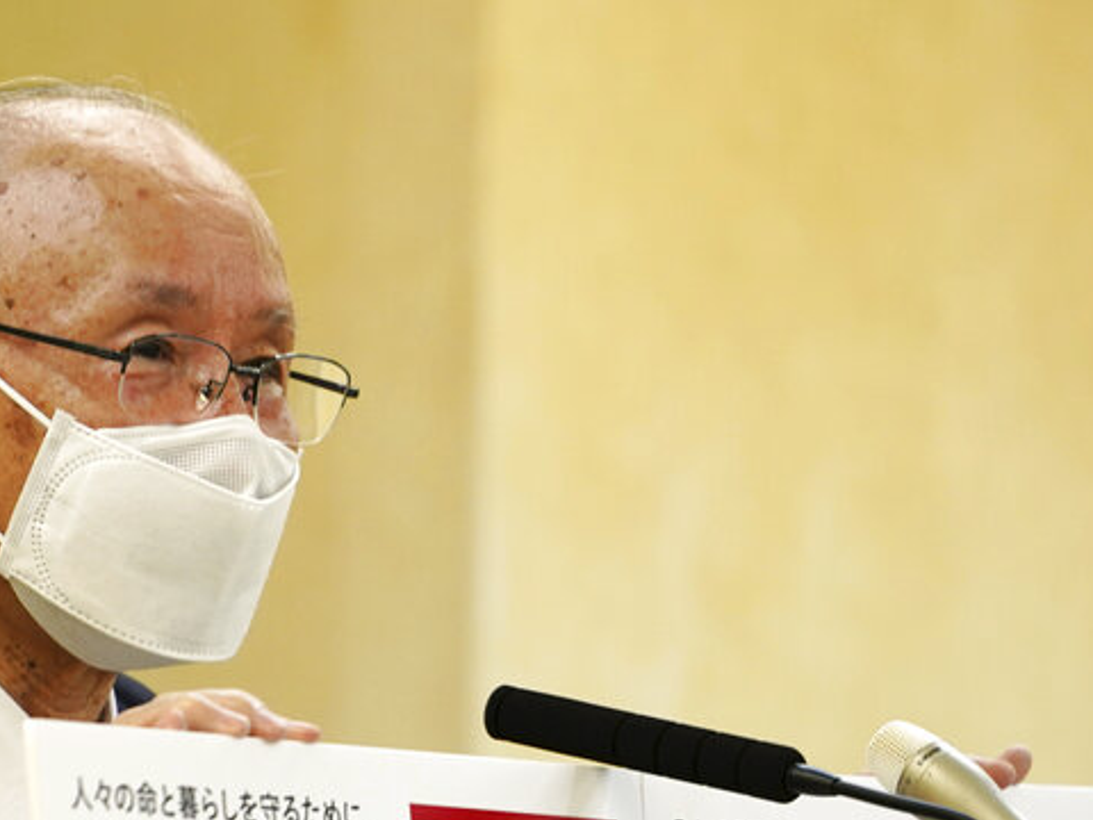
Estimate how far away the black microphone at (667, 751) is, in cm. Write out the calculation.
Opposite edges: (484, 708), (812, 781)
Physical size across the line of sight ≈ 9.5 cm
Size in pixels = √((812 − 484)² + (781 − 708)²) = 336 px
Focal length ≈ 11020 px
Distance from the camera = focal length × physical size ÷ size in pixels = 11020 × 9.5 ÷ 336 = 311.6 cm
